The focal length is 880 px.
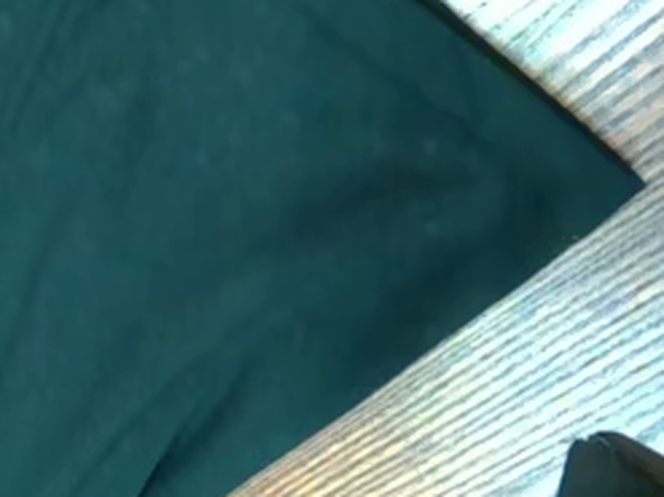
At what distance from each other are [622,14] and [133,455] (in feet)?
0.602

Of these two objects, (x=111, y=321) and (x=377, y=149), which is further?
(x=111, y=321)

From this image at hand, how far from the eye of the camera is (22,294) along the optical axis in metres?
0.265

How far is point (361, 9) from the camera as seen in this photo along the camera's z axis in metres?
0.212

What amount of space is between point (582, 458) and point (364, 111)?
132 millimetres

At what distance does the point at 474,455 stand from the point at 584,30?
11.0 centimetres

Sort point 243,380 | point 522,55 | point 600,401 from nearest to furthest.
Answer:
point 522,55, point 600,401, point 243,380

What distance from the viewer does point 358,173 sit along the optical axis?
225 mm

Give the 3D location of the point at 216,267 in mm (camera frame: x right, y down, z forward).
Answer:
(-33, 5, 245)

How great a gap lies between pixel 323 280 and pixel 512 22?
8.0 centimetres

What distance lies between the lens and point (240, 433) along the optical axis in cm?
25.8

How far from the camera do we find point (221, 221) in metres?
0.240

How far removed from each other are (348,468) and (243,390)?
0.035 metres

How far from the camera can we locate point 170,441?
266 mm

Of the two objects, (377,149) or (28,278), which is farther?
(28,278)

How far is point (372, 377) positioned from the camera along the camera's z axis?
242 millimetres

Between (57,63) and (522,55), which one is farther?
(57,63)

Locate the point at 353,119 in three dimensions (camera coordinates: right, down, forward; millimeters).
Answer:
(5, -32, 221)

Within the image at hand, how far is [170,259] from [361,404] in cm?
6.5

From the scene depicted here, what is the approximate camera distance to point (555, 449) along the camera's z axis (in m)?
0.235

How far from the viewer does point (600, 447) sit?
0.098 metres

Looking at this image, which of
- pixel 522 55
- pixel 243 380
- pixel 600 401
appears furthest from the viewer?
pixel 243 380

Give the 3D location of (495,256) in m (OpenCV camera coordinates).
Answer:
(0.038, 0.001, 0.223)
